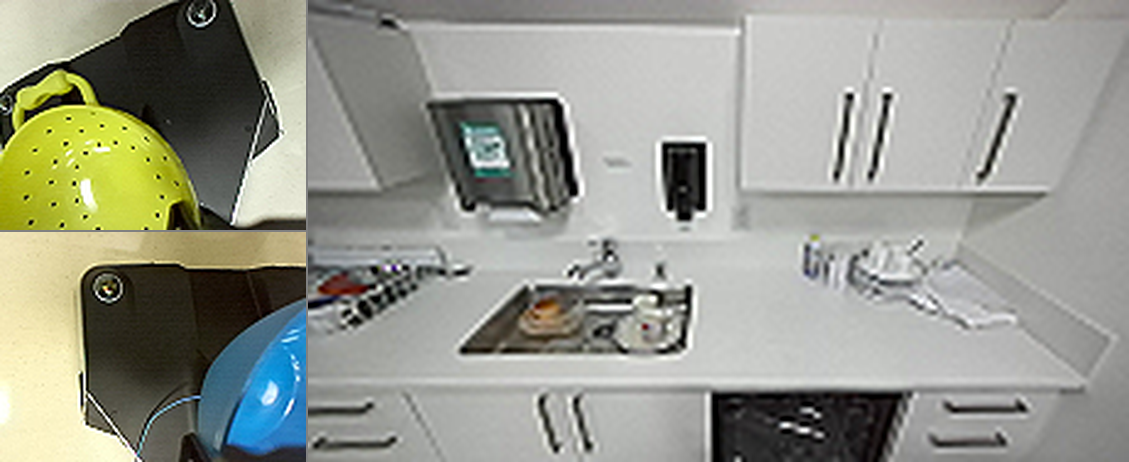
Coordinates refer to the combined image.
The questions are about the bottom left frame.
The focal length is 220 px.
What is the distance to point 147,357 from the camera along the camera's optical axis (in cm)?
42.6

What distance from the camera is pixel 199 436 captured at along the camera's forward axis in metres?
0.149

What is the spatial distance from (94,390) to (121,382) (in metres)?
0.049

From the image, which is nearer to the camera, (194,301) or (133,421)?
(133,421)

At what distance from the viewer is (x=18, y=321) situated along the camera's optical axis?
0.669m

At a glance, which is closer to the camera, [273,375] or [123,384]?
[273,375]

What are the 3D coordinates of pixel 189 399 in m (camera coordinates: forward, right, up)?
(0.412, 0.069, -0.098)

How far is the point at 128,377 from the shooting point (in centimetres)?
41.5

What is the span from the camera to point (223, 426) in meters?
0.130

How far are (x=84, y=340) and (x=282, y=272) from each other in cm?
49.5

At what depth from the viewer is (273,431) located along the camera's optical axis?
175mm

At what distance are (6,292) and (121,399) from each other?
0.512 meters

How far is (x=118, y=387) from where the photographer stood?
0.409m

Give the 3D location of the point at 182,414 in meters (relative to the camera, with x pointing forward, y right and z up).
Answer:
(0.408, 0.054, -0.124)

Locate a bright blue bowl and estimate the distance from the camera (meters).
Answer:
(297, 379), 0.172 meters

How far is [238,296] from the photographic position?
0.542 meters

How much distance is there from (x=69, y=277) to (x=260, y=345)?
59.1 centimetres

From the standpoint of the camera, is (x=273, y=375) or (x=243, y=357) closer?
(x=243, y=357)
